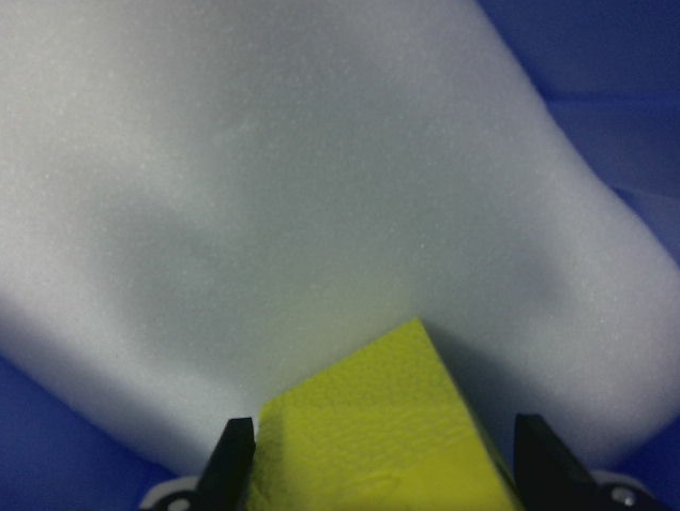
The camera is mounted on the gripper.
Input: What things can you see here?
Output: A yellow block, white foam-like material, a blue surface and gripper fingers
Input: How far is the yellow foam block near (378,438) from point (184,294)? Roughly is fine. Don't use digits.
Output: seven centimetres
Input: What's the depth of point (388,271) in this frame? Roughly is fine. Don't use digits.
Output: fifteen centimetres
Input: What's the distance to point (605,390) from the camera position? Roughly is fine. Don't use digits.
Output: seventeen centimetres
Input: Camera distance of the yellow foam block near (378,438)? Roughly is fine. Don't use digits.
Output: twelve centimetres
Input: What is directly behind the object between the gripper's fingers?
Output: A pale, foam-like sheet over something blue
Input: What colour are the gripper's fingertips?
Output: Black
